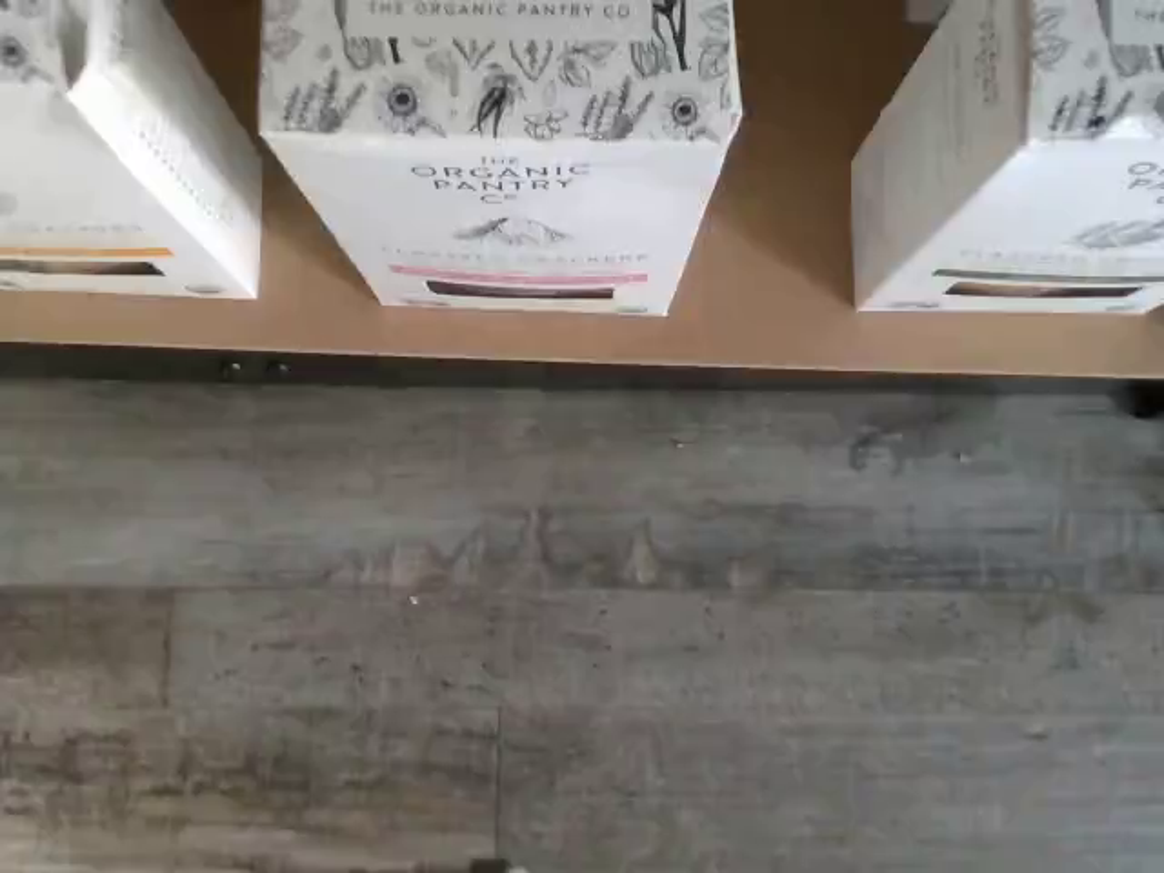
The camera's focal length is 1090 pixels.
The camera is 45 cm above the shelf.
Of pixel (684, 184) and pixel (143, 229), pixel (143, 229) is lower.
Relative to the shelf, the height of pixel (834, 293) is 0 cm.
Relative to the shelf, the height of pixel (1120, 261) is 8 cm.
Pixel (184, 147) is 10 cm above the shelf.
